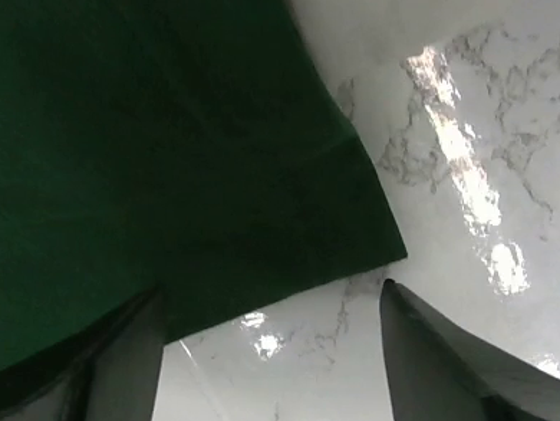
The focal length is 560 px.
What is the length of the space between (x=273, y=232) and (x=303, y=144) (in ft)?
0.08

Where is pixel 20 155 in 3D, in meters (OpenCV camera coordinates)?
(-0.065, -0.014, 0.141)

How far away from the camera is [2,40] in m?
0.13

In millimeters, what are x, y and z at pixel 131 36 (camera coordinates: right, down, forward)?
(-35, -40, 132)

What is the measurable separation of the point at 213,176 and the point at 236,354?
54mm

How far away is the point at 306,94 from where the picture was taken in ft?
0.44

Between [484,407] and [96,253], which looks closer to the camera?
[484,407]

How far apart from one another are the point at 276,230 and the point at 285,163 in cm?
1.8

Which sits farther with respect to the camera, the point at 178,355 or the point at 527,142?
the point at 178,355

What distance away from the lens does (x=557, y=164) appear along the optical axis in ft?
0.46

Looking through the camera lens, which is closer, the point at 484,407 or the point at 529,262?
the point at 484,407

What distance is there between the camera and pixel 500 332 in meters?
0.16

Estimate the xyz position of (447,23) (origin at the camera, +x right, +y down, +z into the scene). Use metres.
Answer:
(0.039, -0.044, 0.133)

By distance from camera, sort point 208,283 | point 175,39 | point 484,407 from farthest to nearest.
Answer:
point 208,283 > point 175,39 > point 484,407

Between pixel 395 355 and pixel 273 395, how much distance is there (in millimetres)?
49

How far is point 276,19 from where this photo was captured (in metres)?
0.13

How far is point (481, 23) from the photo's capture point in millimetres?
132

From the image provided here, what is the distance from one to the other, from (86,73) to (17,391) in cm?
8.1

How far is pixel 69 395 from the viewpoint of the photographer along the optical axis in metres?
0.08

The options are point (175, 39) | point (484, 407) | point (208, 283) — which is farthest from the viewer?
point (208, 283)

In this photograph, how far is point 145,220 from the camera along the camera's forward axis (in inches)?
5.77

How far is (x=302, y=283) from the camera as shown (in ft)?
0.50

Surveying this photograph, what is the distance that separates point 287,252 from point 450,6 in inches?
2.81
